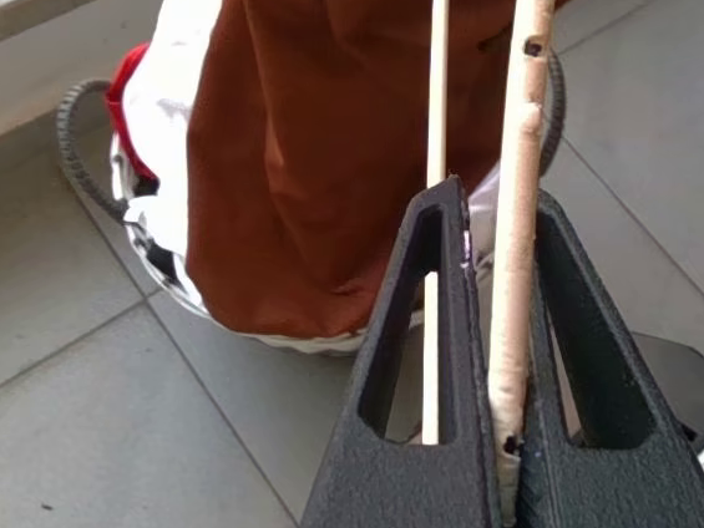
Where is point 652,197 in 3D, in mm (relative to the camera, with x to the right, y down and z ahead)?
(438, -97, 1152)

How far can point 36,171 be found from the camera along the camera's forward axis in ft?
3.488

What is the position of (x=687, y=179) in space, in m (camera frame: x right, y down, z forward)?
(0.499, -0.125, 1.169)

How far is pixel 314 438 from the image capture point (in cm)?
98.2

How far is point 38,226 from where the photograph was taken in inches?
40.90

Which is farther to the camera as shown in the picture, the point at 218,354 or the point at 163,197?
the point at 218,354

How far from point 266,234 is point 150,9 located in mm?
500

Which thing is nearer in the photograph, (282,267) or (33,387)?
(282,267)

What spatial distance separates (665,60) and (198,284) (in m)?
0.941

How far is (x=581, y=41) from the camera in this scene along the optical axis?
123.8 centimetres

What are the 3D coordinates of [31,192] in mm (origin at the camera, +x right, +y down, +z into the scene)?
(-403, -91, 1053)

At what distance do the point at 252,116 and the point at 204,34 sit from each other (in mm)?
101

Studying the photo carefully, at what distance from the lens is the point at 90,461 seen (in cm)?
95.0

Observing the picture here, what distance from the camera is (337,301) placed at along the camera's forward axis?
24.26 inches

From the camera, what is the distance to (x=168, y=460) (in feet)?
3.147

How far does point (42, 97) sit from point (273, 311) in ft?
1.798

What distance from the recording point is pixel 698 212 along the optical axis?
1.152 meters

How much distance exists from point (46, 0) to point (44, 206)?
0.286m

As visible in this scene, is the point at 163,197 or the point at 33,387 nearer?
the point at 163,197

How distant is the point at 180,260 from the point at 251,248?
74 mm

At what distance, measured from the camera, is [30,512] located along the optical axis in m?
0.924
